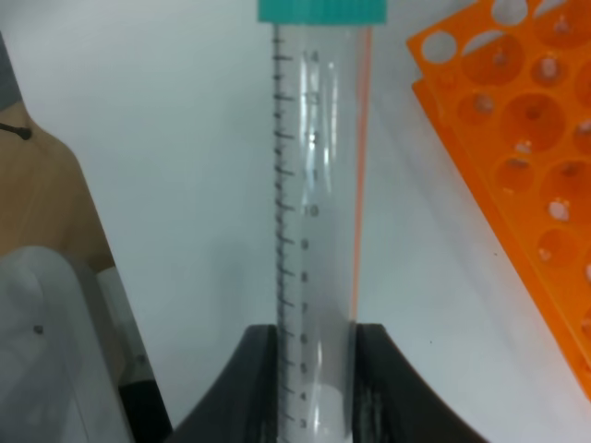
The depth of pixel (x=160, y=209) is 31.2 cm.
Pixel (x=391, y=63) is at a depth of 30.4 cm.
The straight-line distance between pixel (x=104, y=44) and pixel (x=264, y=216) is 13.8 cm.
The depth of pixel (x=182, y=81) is 31.3 cm.
